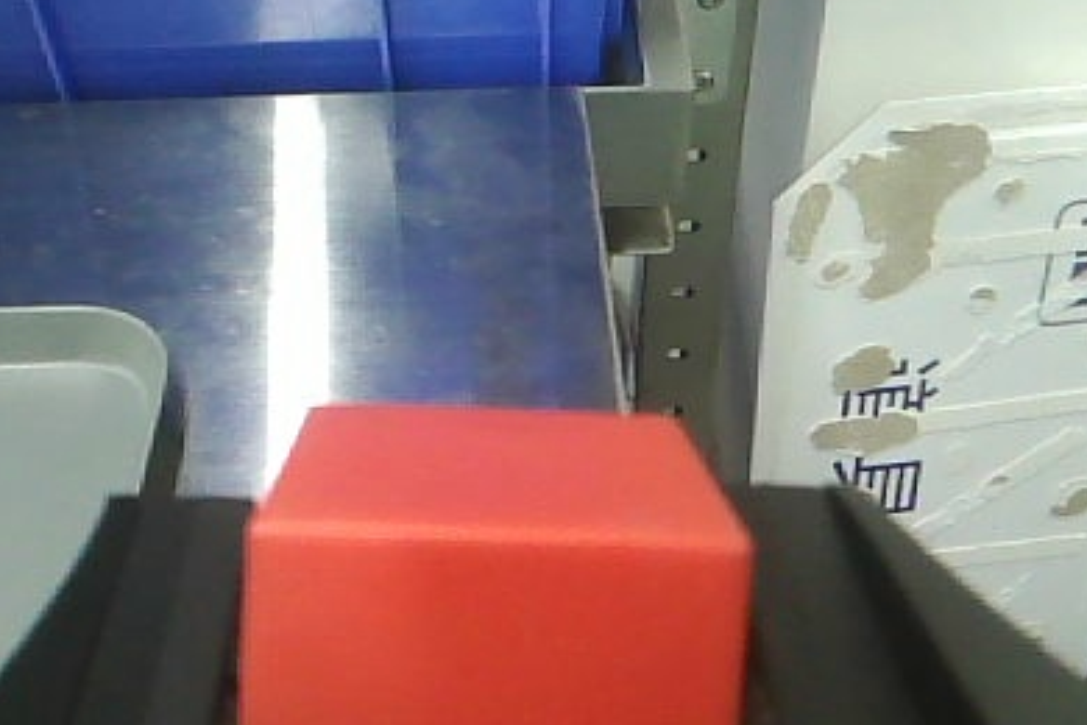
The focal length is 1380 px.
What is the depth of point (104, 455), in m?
0.41
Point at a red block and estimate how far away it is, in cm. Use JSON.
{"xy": [494, 567], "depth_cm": 8.6}
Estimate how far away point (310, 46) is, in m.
0.56
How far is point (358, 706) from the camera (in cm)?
8.8
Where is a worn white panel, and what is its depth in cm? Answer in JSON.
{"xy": [1010, 341], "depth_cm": 93.7}
